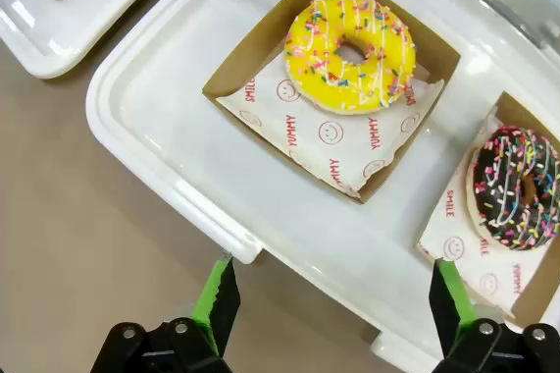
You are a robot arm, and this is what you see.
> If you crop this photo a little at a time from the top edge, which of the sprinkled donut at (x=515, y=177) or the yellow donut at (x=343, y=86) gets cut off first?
The yellow donut.
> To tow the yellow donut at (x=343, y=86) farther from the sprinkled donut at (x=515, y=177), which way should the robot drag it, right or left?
Left.
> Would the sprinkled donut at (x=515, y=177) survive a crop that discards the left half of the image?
Yes.
